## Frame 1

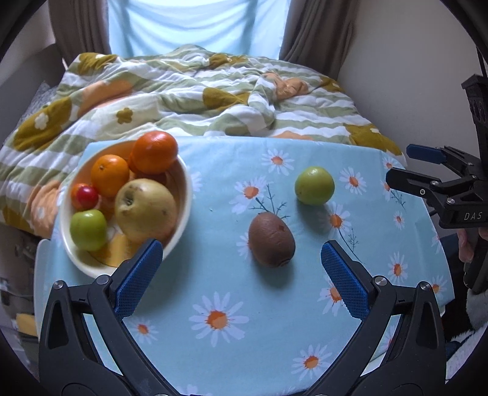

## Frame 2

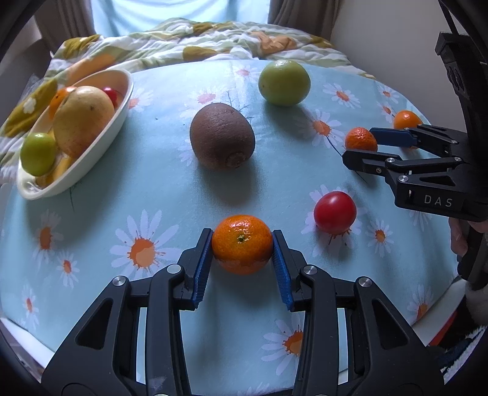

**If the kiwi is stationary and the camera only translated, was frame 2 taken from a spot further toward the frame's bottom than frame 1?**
yes

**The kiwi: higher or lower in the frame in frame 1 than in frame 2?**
lower

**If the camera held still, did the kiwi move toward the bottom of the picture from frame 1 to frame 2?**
no

